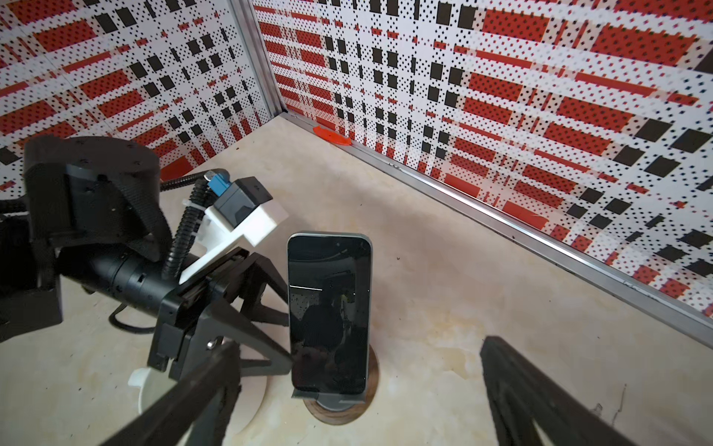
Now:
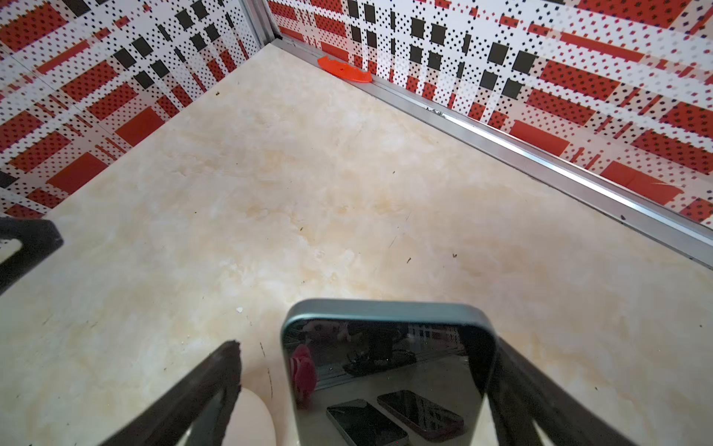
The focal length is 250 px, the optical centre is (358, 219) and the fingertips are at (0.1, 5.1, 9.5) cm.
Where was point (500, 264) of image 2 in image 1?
[427, 264]
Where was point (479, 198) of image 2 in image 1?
[417, 222]
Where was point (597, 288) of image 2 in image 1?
[488, 279]
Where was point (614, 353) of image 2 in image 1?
[495, 318]
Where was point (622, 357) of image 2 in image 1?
[500, 320]
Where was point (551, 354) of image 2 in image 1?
[456, 319]
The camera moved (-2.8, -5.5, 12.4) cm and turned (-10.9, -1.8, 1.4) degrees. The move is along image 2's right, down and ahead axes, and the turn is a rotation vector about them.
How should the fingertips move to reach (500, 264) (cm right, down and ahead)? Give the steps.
Match in image 1: (427, 264)
Lens distortion: small
Without the rotation = (427, 264) rotated by (10.9, 1.8, -1.4) degrees = (435, 214)
Disparity in x = 435 - 500 = -65 px
Pixels from centre = 435 - 358 = 77 px
Depth = (focal length × move right - pixels from centre × move ahead) / disparity = (250 × (-2.8) - 77 × 12.4) / (-65) = (-700 - 954.8) / (-65) = -1654.8 / (-65) = 25.5 cm
Right of the camera ≈ 14.5 cm
Down from the camera ≈ 4.2 cm
From the fingertips = (right, down, depth) - fingertips = (14.5, 4.2, 25.5) - (0.1, 5.1, 9.5) = (14.4, -0.9, 16.0) cm
Between the fingers? no
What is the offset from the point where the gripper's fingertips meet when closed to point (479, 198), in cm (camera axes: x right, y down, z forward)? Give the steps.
Match in image 1: (417, 222)
Lens distortion: small
Without the rotation = (417, 222) rotated by (10.9, 1.8, -1.4) degrees = (426, 172)
Disparity in x = 426 - 479 = -53 px
Pixels from centre = 426 - 358 = 68 px
Depth = (focal length × move right - pixels from centre × move ahead) / disparity = (250 × (-2.8) - 68 × 12.4) / (-53) = (-700 - 843.2) / (-53) = -1543.2 / (-53) = 29.1 cm
Right of the camera ≈ 14.0 cm
Down from the camera ≈ -2.3 cm
From the fingertips = (right, down, depth) - fingertips = (14.0, -2.3, 29.1) - (0.1, 5.1, 9.5) = (13.9, -7.4, 19.6) cm
Between the fingers? no
